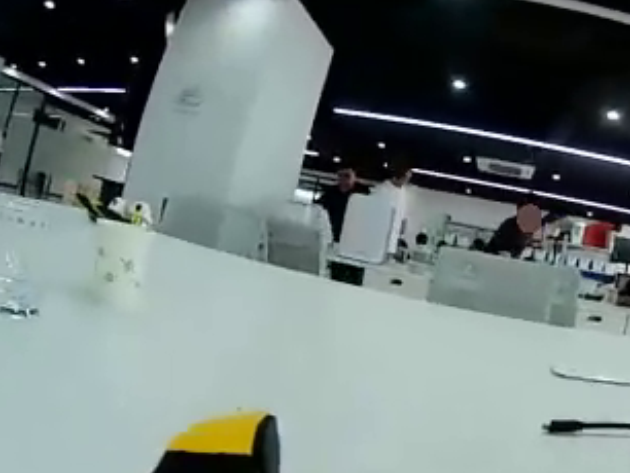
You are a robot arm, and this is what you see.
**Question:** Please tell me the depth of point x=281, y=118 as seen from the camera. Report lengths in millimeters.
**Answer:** roughly 3319 millimeters

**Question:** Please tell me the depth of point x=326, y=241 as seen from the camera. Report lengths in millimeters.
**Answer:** roughly 2685 millimeters

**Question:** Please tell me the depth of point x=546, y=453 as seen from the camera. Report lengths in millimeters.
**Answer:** roughly 253 millimeters

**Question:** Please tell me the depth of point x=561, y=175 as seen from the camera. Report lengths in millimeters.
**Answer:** roughly 4656 millimeters

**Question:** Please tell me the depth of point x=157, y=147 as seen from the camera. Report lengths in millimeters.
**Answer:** roughly 3142 millimeters

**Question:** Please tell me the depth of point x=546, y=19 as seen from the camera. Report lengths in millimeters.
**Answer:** roughly 2768 millimeters

